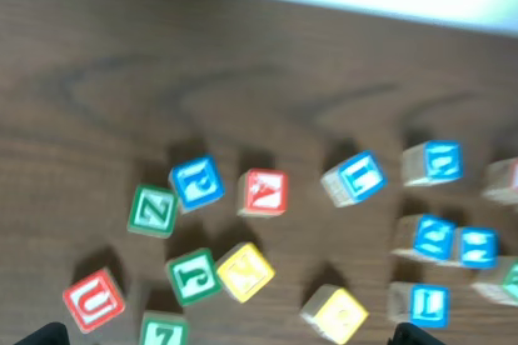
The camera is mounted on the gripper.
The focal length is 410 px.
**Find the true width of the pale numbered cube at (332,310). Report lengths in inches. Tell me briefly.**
Somewhere near 1.5 inches.

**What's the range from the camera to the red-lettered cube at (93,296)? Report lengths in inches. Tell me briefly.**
Estimated at 10.4 inches.

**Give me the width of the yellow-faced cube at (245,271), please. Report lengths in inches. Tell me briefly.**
Something like 1.3 inches.

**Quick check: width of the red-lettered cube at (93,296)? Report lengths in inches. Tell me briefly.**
Maybe 1.3 inches.

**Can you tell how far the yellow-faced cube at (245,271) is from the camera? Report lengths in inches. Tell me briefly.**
Close to 11.2 inches.

